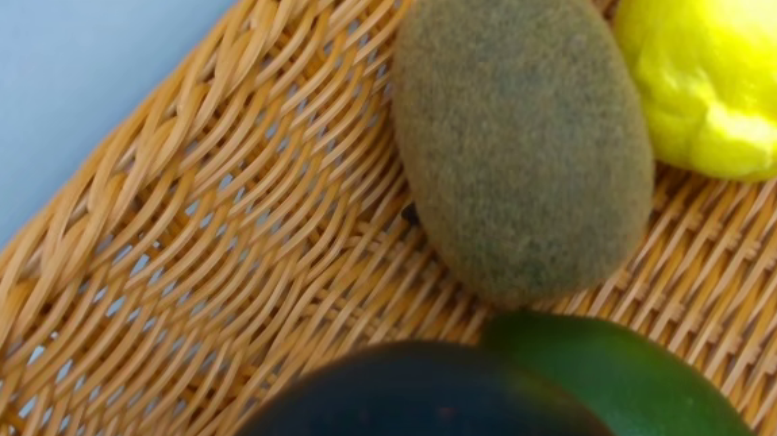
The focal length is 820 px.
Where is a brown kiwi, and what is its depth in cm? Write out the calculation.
Position in the image: (523, 130)
Edge pixels: (404, 166), (639, 97)
Apparent span = √((639 − 404)² + (166 − 97)²) = 245 px
Physical span ≈ 5.2 cm
Distance = focal length × physical span ÷ apparent span = 820 × 5.2 ÷ 245 = 17.4 cm
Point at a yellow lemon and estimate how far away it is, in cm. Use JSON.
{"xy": [727, 70], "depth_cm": 17.2}
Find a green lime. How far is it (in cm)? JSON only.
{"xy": [660, 408], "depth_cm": 14.2}
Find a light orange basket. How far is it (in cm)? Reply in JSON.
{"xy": [161, 315], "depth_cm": 18.2}
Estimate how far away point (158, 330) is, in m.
0.182
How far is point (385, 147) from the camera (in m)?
0.208
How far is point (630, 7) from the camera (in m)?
0.186
